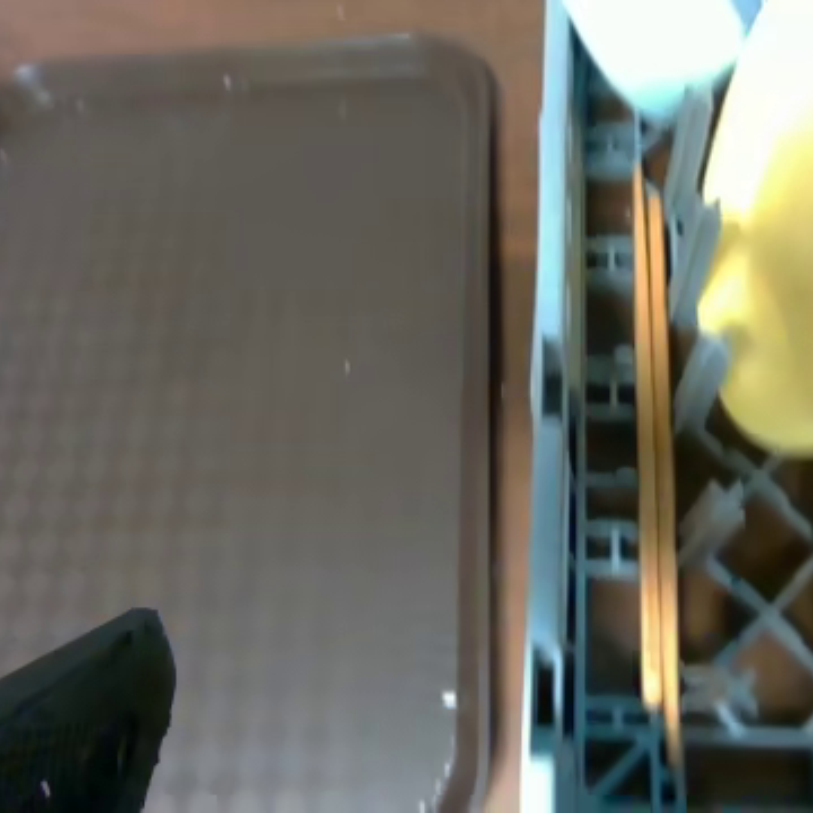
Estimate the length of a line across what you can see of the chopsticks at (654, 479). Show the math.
Real size: about 23.8 cm
Edges: (645, 179), (661, 712)
Size in pixels = sqrt((661 - 645)^2 + (712 - 179)^2) = 533 px
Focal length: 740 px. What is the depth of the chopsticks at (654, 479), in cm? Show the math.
Depth = focal length * real size / size in pixels = 740 * 23.8 / 533 = 33.0 cm
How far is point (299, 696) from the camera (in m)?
0.295
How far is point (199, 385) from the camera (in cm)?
34.8
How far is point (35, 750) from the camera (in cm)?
7.1
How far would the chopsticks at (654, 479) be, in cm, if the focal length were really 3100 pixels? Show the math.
Depth = focal length * real size / size in pixels = 3100 * 23.8 / 533 = 138.4 cm
